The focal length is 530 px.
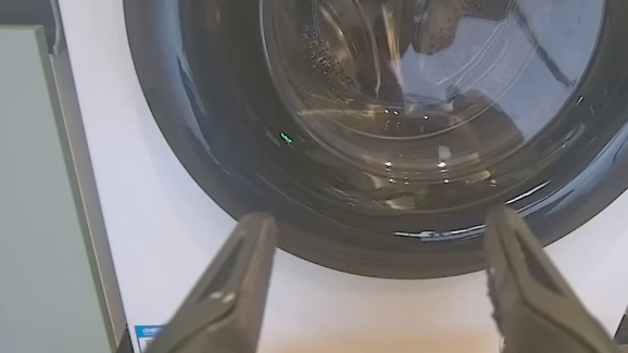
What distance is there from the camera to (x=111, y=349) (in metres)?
0.612

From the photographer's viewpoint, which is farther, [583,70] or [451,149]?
[451,149]

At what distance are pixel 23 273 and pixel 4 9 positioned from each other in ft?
0.845

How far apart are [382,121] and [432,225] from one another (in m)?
0.109

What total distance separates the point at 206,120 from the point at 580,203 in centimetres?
34.5

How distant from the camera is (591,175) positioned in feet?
1.524

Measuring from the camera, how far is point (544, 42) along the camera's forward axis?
1.476ft

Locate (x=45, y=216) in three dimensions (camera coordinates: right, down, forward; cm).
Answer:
(-23.8, 3.6, 51.5)

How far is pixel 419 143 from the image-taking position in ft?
1.625

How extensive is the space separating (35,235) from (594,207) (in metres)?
0.522

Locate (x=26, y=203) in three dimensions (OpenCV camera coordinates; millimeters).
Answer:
(-250, 23, 506)

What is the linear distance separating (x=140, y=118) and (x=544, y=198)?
36.3cm

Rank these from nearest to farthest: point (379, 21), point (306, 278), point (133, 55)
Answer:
point (133, 55) → point (379, 21) → point (306, 278)

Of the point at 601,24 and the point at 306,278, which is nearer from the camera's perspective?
the point at 601,24

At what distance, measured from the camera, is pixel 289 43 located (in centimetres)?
44.8

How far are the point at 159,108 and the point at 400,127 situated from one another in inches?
8.21

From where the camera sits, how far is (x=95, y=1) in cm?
41.0

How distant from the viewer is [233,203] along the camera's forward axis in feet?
1.548

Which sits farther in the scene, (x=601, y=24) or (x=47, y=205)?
(x=47, y=205)

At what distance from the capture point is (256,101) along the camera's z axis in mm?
455

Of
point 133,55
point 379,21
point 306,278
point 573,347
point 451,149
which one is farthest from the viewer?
point 306,278

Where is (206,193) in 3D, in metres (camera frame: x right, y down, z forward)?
(-0.094, 0.015, 0.498)

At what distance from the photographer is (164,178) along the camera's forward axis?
1.602 ft
